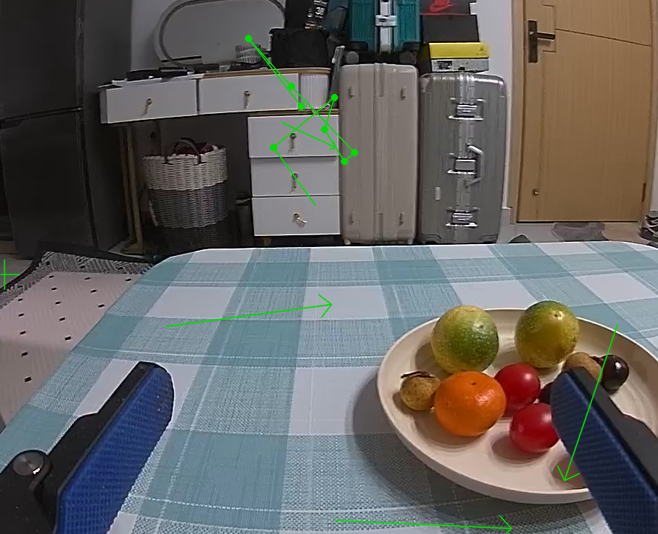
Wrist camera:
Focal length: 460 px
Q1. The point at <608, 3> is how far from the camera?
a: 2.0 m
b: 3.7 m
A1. a

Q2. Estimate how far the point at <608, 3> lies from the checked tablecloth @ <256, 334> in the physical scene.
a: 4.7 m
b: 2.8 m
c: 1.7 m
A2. b

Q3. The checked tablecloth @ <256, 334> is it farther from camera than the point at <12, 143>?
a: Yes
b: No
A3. b

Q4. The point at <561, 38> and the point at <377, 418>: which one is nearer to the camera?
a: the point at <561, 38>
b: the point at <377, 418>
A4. b

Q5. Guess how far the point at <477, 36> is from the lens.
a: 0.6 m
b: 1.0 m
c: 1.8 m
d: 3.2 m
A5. c

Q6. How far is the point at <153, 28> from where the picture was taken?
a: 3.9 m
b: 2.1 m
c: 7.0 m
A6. b

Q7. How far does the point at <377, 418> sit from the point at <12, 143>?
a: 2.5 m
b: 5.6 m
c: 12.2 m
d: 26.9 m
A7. a

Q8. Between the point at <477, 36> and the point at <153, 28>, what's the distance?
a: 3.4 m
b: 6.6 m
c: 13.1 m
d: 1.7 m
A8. d

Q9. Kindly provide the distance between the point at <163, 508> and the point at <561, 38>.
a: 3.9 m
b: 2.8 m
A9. b

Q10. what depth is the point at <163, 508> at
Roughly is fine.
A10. 0.2 m

